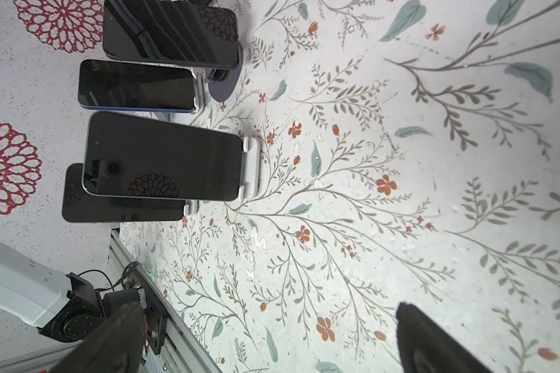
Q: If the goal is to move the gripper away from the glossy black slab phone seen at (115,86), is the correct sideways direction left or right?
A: Right.
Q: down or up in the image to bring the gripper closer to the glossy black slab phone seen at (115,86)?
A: Up.
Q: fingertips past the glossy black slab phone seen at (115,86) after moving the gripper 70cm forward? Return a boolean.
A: True
